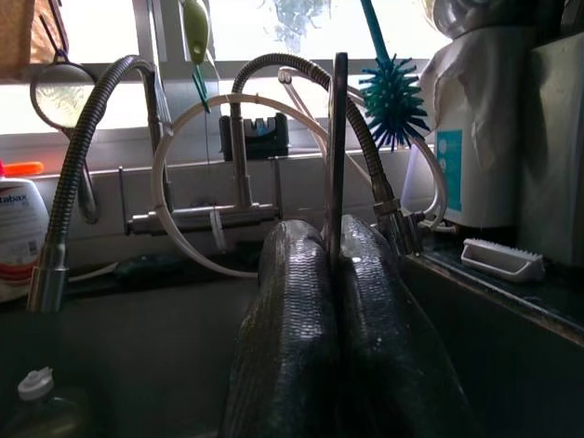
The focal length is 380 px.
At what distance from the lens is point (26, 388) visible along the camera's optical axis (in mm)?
352

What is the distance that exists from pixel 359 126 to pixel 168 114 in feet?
0.74

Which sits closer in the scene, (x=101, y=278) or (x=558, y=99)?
(x=558, y=99)

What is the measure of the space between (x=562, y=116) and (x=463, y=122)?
0.10m

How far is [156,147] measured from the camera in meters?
0.42

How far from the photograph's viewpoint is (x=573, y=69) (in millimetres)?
333

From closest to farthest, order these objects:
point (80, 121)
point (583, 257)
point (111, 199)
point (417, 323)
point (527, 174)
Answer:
1. point (417, 323)
2. point (80, 121)
3. point (583, 257)
4. point (527, 174)
5. point (111, 199)

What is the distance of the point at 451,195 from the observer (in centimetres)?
46.9

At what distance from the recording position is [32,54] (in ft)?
1.38

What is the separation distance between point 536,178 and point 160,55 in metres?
0.44

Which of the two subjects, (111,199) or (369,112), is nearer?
(369,112)

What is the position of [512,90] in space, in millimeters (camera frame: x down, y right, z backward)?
(-140, 241, -394)

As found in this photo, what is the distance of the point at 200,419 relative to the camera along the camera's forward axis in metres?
0.47

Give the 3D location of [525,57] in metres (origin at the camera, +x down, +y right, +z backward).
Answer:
(-0.173, 0.249, -0.385)

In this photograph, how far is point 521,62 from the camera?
0.39 m

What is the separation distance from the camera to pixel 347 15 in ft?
1.89

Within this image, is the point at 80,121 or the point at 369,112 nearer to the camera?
the point at 80,121

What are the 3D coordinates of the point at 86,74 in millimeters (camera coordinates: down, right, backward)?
(-170, -243, -433)

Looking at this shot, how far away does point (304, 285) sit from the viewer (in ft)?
0.21

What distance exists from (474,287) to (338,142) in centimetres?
34.1

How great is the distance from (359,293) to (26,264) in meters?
0.46

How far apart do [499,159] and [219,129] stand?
0.34 meters

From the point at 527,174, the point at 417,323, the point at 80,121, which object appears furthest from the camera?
the point at 527,174
